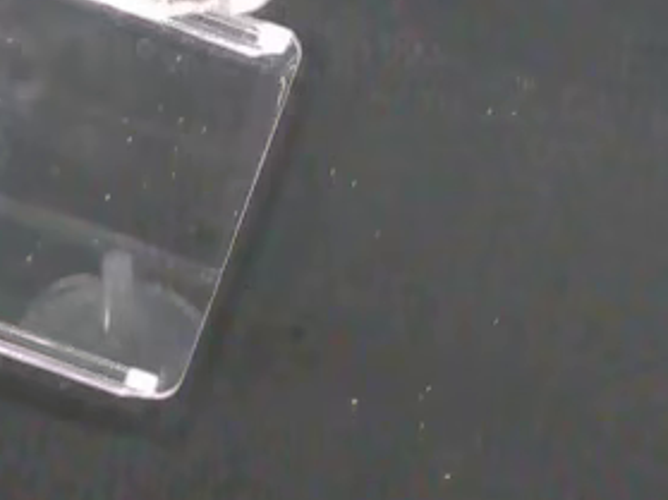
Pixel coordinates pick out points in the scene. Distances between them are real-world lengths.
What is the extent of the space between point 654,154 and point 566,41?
0.036 meters

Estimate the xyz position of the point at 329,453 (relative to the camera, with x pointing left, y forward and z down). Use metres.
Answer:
(0.001, 0.329, 0.046)

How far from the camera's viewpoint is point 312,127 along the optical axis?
35.3 cm

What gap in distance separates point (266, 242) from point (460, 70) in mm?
67

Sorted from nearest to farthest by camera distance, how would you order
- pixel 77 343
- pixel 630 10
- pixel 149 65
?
pixel 77 343, pixel 149 65, pixel 630 10

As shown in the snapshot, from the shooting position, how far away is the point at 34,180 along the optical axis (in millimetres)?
338

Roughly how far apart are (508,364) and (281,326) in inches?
2.12

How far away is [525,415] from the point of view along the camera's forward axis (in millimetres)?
338

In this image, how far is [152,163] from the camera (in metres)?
0.344

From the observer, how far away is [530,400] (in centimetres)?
33.9

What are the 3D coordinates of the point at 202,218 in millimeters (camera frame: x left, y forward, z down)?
(31, 341, -7)

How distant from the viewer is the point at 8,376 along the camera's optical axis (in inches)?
12.78

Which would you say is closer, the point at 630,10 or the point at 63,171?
the point at 63,171

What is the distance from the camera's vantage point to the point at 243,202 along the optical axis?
34.4cm

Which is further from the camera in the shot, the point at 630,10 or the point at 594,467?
the point at 630,10

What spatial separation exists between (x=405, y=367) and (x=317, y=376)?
0.021 m

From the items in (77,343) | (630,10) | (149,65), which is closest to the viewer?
(77,343)

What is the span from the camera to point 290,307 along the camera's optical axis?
33.9 centimetres

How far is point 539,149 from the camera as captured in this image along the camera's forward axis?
0.360m

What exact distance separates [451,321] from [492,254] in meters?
0.020

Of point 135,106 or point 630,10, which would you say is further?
point 630,10

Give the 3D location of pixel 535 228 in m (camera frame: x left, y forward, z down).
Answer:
(-0.048, 0.353, -0.005)
